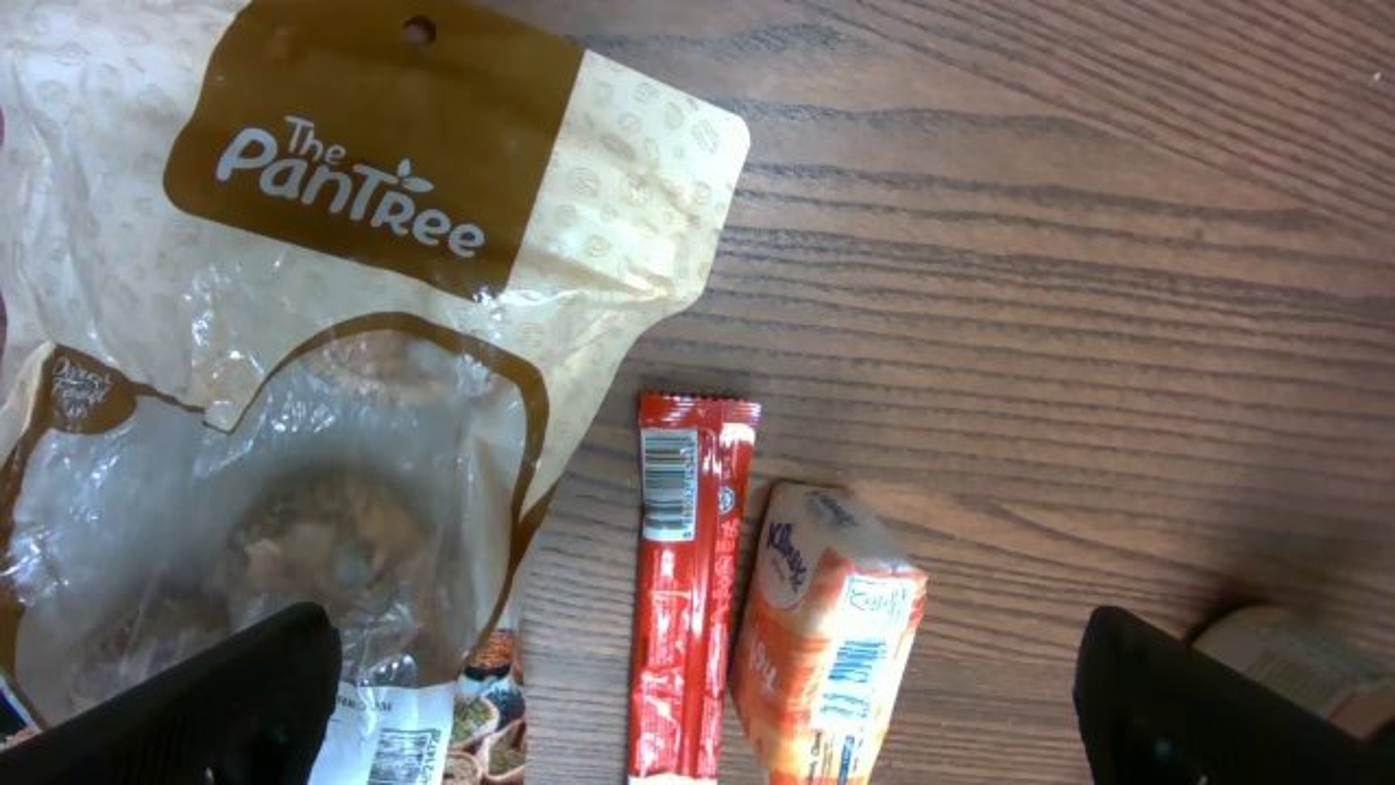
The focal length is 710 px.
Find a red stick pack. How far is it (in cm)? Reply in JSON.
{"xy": [694, 428], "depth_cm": 19.6}
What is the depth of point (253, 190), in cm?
14.2
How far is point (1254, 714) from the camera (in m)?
0.064
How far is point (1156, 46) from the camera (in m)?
0.207
